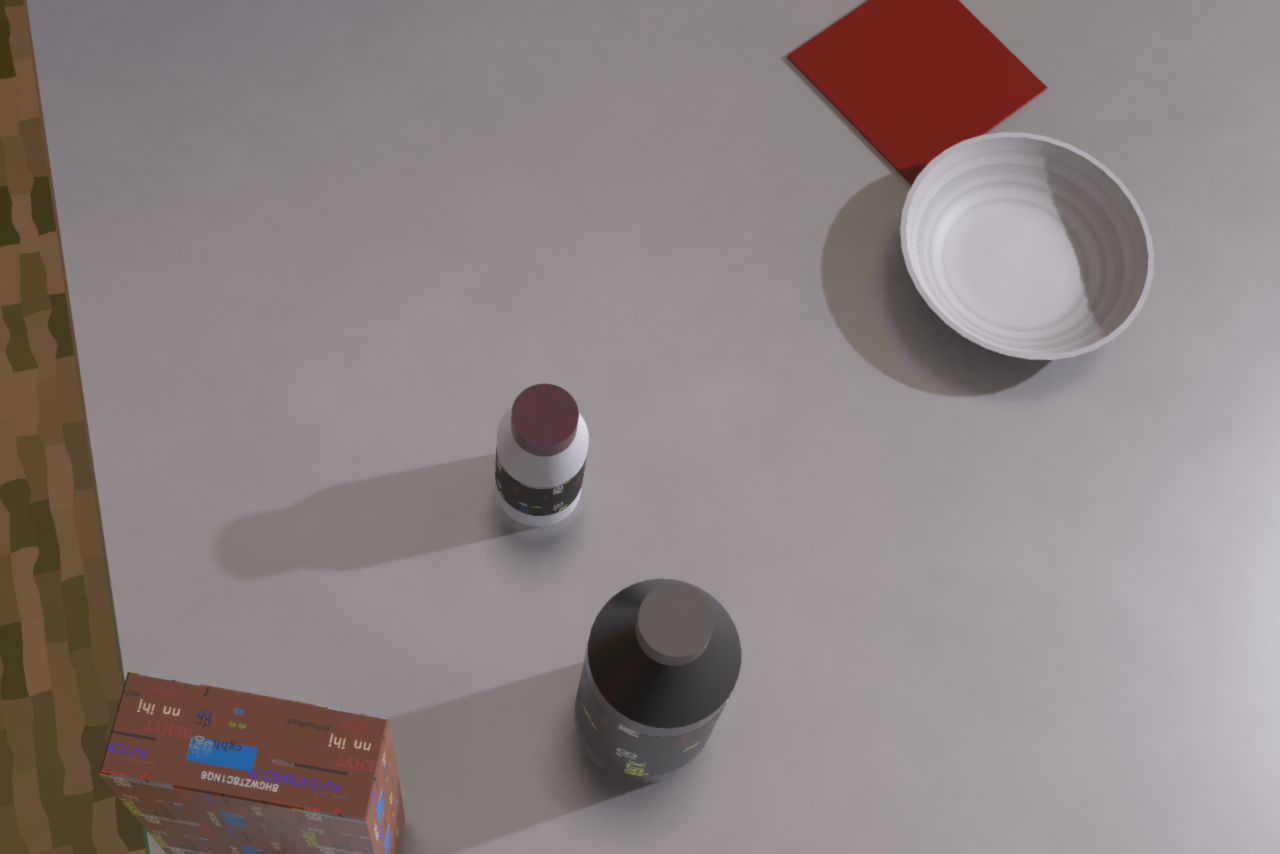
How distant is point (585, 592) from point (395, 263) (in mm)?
199

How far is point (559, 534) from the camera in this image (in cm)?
89.0

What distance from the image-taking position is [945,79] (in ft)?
3.31

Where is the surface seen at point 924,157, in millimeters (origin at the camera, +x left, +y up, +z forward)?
(-153, 145, 988)

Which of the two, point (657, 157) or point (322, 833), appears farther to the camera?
point (657, 157)

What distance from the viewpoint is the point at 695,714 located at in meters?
0.75

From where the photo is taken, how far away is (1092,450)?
932mm

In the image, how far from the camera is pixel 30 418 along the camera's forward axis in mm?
1619

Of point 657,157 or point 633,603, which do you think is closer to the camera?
point 633,603

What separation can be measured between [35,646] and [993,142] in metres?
0.96

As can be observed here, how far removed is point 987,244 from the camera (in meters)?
0.97

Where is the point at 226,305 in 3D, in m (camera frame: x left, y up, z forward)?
(0.207, 0.061, 0.922)

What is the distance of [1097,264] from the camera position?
0.97 meters

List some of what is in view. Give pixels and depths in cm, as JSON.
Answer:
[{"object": "bowl", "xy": [1027, 246], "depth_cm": 97.1}, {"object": "bottle", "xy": [655, 679], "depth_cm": 73.6}]

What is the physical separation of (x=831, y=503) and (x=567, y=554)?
0.13m

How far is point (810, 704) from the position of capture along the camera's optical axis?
86.7 cm

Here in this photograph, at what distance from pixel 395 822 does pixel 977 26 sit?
0.55 metres

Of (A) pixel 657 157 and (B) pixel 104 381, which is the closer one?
(B) pixel 104 381
